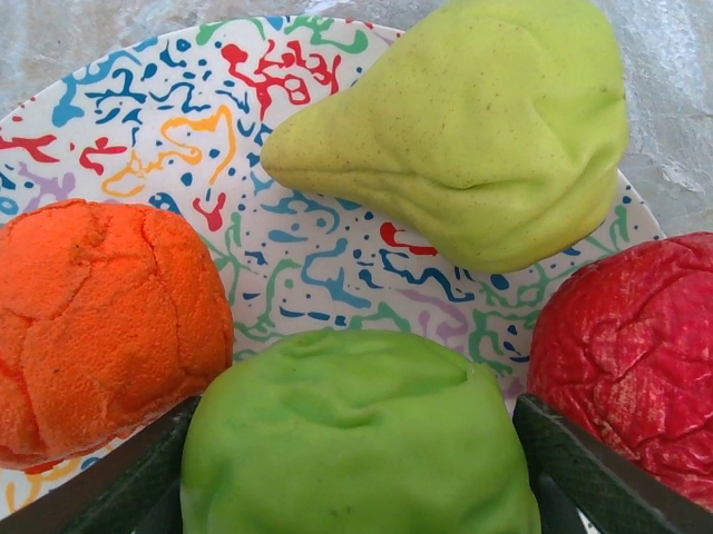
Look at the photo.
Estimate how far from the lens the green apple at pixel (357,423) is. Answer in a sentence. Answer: The camera sees the green apple at pixel (357,423) at a depth of 7.2 cm.
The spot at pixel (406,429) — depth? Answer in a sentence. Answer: The spot at pixel (406,429) is at a depth of 7.2 cm.
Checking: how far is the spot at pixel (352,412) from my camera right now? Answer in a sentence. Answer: The distance from the camera to the spot at pixel (352,412) is 7.3 cm.
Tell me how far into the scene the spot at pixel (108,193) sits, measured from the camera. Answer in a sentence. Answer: The camera sees the spot at pixel (108,193) at a depth of 14.0 cm.
